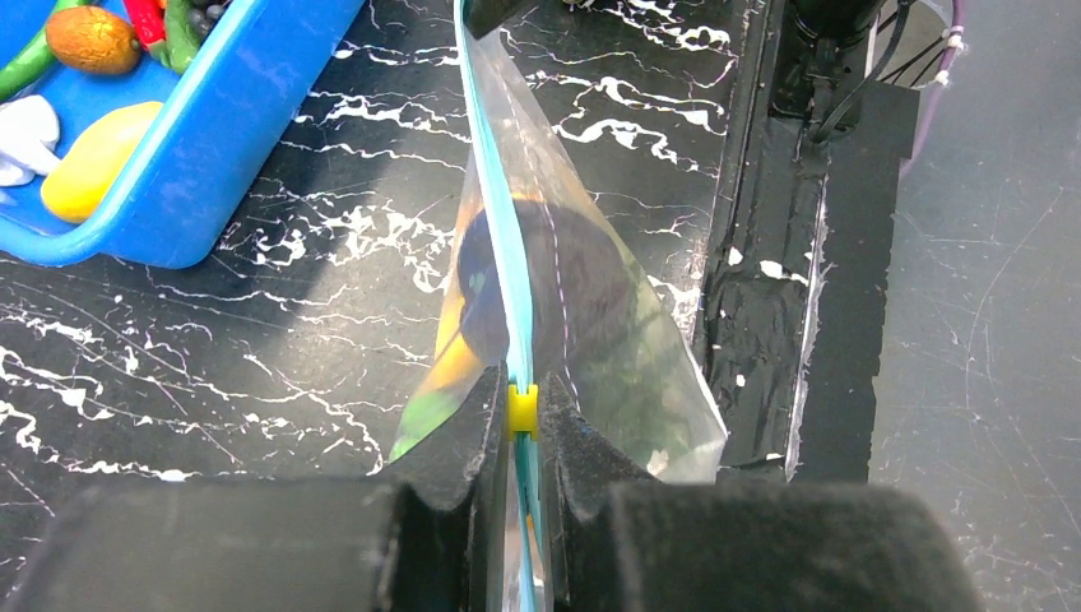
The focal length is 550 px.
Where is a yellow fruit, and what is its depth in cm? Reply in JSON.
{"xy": [77, 184], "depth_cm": 40.0}
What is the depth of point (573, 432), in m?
0.098
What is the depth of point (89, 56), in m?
0.448
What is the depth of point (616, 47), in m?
0.468
